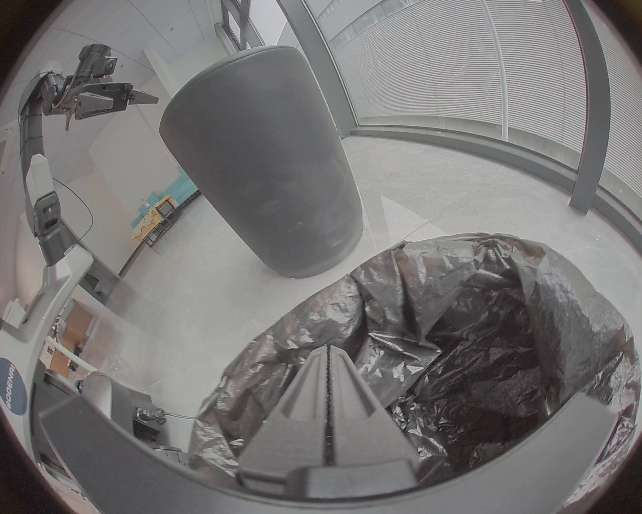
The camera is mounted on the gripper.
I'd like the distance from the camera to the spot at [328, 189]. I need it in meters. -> 0.313m
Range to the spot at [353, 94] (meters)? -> 0.979m
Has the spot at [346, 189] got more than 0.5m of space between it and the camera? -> no
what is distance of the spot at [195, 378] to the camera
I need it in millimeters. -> 365mm
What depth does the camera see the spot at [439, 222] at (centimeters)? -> 38.1cm
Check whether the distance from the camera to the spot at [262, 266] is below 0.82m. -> yes
